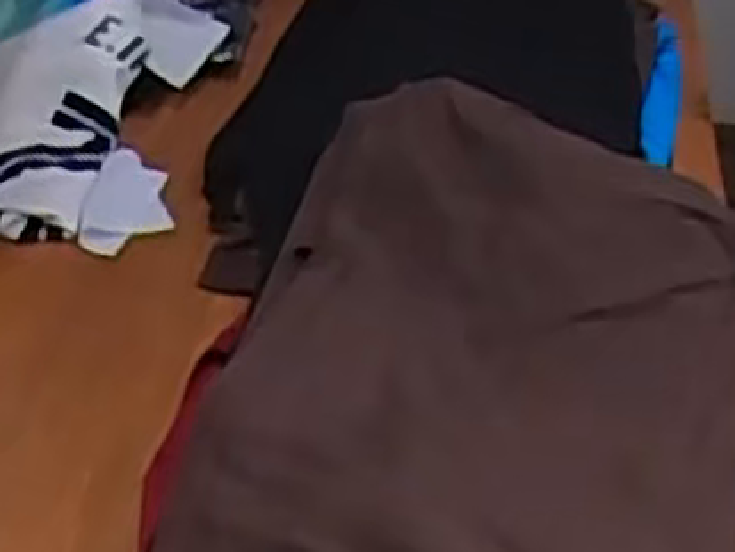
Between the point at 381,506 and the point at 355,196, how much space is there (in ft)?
1.02

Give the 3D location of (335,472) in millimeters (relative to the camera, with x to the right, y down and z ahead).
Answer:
(-18, 111, 812)

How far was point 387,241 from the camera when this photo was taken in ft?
3.36

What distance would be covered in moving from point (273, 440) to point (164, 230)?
0.41 metres

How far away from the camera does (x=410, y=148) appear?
1.05 m

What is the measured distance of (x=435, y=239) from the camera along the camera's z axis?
1.03 metres

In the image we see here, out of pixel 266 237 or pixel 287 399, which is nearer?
pixel 287 399

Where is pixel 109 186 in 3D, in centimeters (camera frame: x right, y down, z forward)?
(-22.3, -7.8, 124.5)

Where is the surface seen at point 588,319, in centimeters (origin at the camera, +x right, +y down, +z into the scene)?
(15.6, 3.1, 100.7)

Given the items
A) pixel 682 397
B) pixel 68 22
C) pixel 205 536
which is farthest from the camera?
pixel 68 22

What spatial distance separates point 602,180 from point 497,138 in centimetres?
8.7

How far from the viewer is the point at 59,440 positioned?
1.04 meters

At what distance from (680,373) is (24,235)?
0.55m

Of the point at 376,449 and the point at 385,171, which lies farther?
the point at 385,171

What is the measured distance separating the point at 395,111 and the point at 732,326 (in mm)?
294

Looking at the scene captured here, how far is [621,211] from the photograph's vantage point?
106.7 cm

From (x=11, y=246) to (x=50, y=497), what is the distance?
26.1 cm

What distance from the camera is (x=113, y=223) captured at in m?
1.22

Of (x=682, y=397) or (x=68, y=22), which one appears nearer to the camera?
(x=682, y=397)

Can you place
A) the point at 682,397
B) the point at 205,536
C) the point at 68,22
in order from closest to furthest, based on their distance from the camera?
the point at 205,536, the point at 682,397, the point at 68,22

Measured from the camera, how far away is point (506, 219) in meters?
1.04

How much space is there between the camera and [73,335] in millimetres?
1117

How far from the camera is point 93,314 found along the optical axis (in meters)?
1.14
